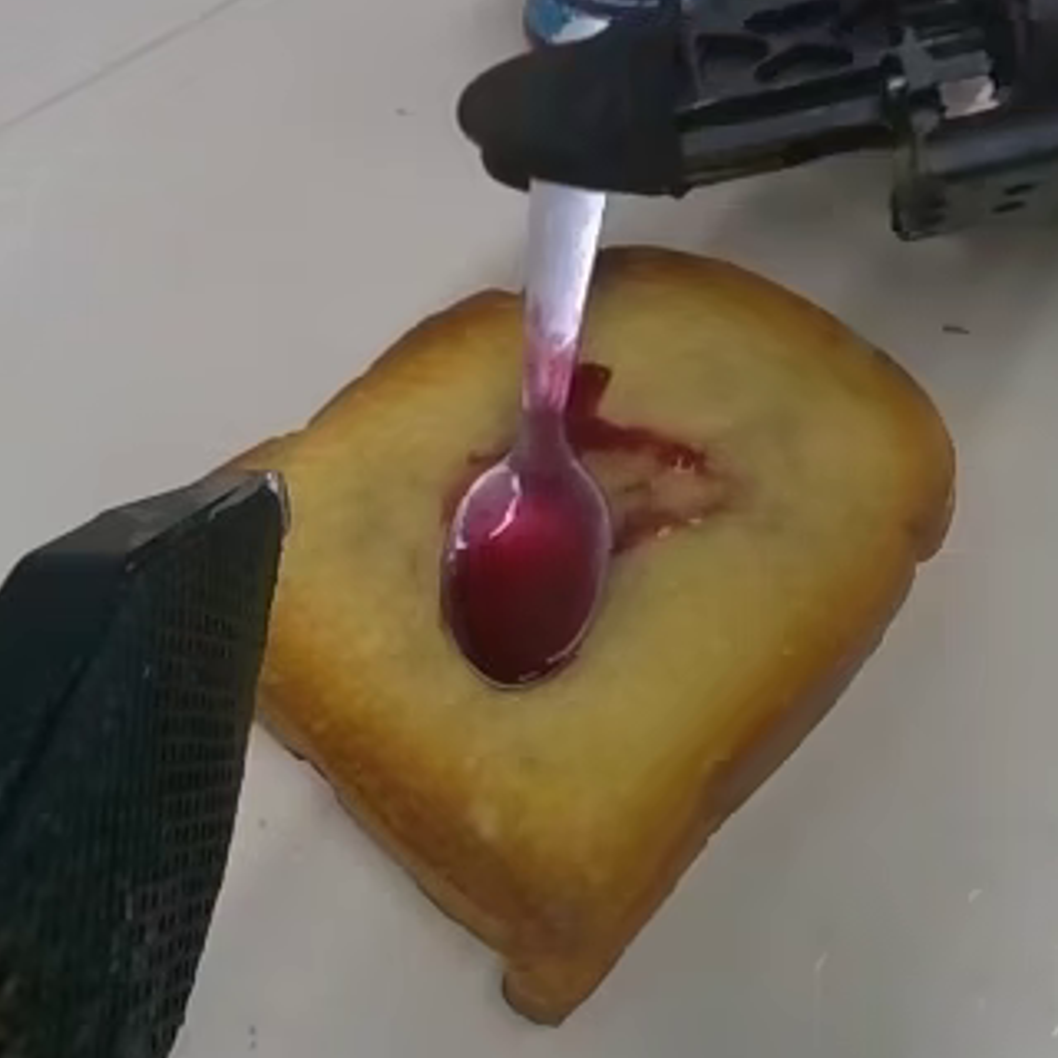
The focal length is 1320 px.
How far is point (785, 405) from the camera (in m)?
0.246
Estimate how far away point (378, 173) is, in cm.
32.1
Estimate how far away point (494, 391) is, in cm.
24.7
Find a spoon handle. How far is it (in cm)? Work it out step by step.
Position in the image: (567, 216)
Opposite edges: (552, 413), (567, 185)
Apparent size = sqrt((567 - 552)**2 + (413 - 185)**2) = 228 px
Real size ~ 4.2 cm
Distance = focal length * real size / apparent size = 1320 * 4.2 / 228 = 24.3 cm
